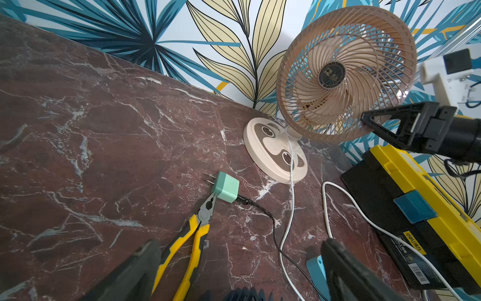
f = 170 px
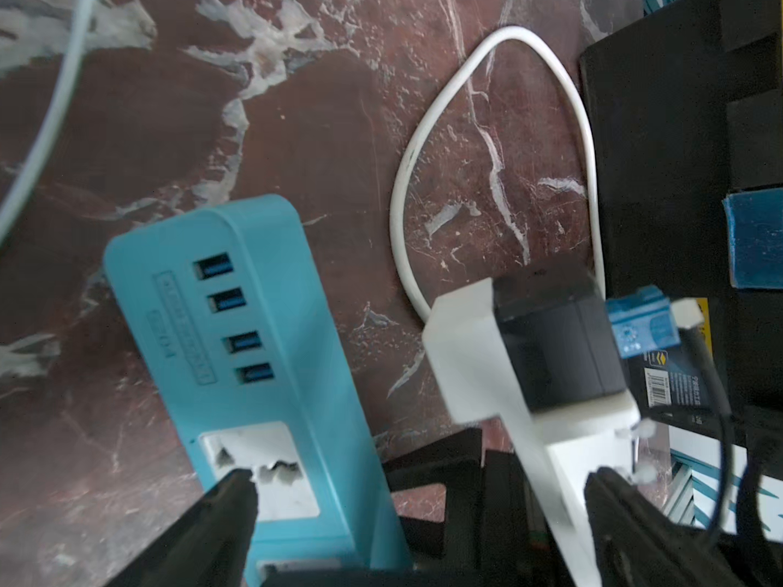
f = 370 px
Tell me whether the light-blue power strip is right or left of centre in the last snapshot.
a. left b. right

a. left

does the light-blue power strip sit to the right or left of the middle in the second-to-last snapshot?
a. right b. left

a. right

